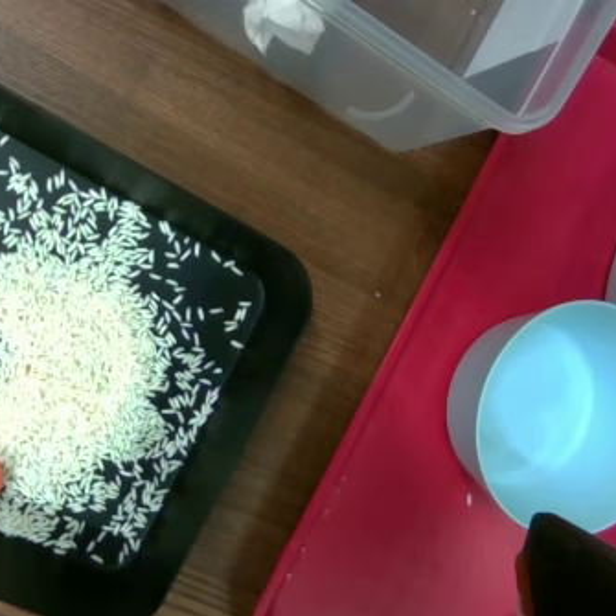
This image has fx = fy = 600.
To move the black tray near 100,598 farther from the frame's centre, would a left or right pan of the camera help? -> Right.
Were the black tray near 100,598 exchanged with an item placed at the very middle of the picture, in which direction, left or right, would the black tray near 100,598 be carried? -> Right.
